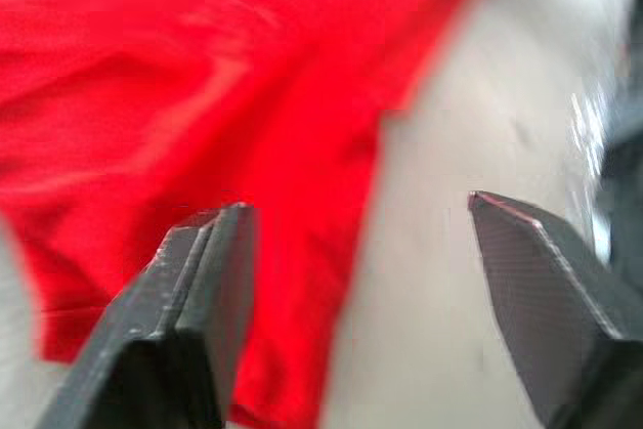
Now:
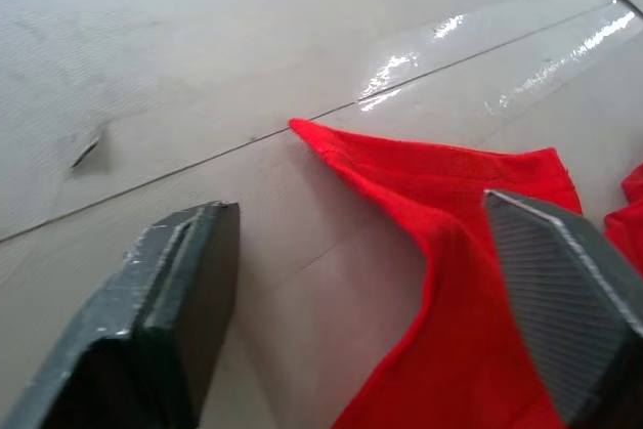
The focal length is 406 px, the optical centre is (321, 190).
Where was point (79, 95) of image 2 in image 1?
out of view
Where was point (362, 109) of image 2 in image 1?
out of view
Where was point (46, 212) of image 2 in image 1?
out of view
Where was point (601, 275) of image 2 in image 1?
on the gripper
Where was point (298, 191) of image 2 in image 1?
out of view
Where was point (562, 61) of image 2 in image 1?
out of view
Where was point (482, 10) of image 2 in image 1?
out of view
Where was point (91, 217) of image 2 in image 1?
out of view
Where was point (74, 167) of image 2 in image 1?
out of view
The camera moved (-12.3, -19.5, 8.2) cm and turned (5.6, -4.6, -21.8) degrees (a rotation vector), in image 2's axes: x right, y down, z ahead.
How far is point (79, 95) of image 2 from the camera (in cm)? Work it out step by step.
Same point in image 1: out of view, so can't triangulate
Depth ≈ 10.0 cm
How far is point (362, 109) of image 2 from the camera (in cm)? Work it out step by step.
Same point in image 1: out of view, so can't triangulate
Depth ≈ 13.9 cm
